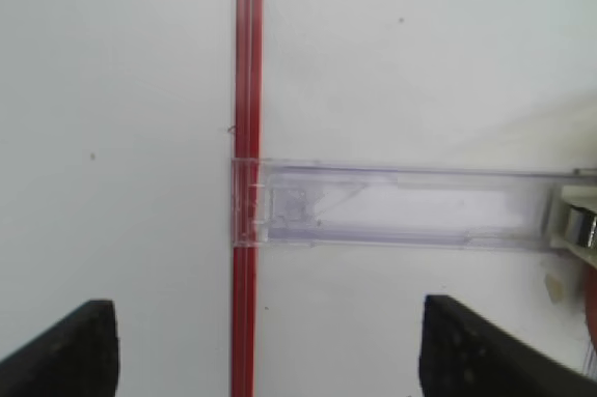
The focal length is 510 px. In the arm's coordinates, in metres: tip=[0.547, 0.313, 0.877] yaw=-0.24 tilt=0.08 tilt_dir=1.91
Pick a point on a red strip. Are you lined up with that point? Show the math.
Red strip: at (240, 383)
Where the gripper would land: (275, 207)
Gap right in the picture ≈ -0.017 m
Gap up in the picture ≈ -0.091 m
Picture right, in the arm's axes = (cos(yaw), sin(yaw)) = (cos(-0.24), sin(-0.24)) = (0.971, -0.238)
Picture up, in the arm's axes = (-sin(yaw), cos(yaw)) = (0.238, 0.971)
Move = gap right · picture right + gap up · picture up = -0.017 · (0.971, -0.238) + (-0.091) · (0.238, 0.971) = (-0.038, -0.084) m
Target = tip + move = (0.547, 0.313) + (-0.038, -0.084) = (0.509, 0.229) m
Length of the move = √((-0.038)² + (-0.084)²) = 0.092 m
Lined up (within 0.02 m)? 0.092 ≥ 0.02, so no
